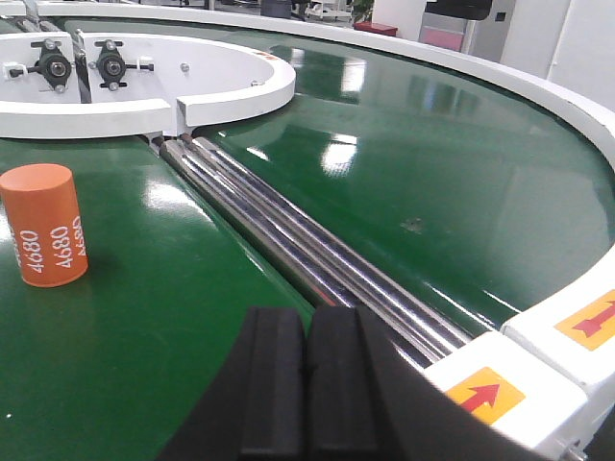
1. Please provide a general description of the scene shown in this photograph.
A glossy dark green surface is bordered by a raised white rim, with parallel metallic strips running across it. An orange cylindrical object stands on the left, and two dark round fittings are mounted on the white structure behind it. White blocks bearing coloured arrow labels are at the lower right, and the dark shape of what appears to be a gripper is at the bottom edge.
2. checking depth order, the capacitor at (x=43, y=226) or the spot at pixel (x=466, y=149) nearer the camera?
The capacitor at (x=43, y=226)
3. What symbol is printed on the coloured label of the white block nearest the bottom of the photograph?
A red arrow
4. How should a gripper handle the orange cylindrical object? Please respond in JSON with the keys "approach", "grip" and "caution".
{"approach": "from above, with the jaws on opposite sides", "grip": "gentle and even around the curved side", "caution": "keep it upright and avoid scraping the green surface"}
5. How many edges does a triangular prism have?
Nine edges
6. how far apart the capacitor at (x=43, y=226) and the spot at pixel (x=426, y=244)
12.3 inches
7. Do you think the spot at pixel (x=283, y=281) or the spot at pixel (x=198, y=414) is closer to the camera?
The spot at pixel (x=198, y=414)
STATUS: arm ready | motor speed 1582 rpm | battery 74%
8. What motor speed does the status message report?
1582 rpm
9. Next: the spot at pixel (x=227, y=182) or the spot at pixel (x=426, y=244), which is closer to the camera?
The spot at pixel (x=426, y=244)
